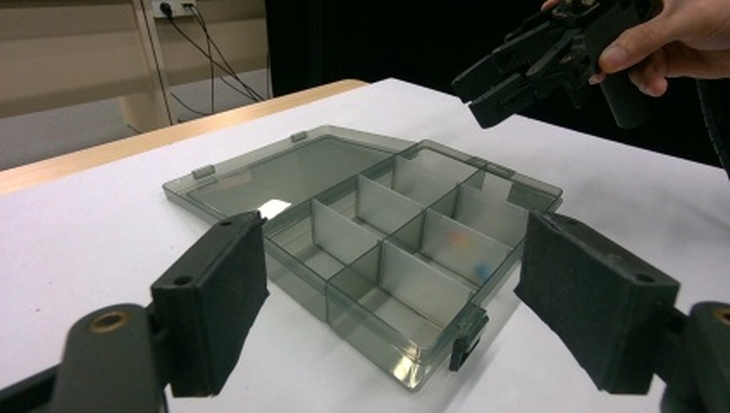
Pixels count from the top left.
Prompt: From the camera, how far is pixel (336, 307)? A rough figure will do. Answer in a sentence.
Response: The camera is 8 inches from pixel (336, 307).

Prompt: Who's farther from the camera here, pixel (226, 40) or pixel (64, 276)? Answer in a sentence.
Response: Pixel (226, 40) is more distant.

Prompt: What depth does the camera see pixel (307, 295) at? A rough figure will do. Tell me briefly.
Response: About 9 inches.

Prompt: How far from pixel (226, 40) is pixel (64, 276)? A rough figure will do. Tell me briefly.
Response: About 65 inches apart.

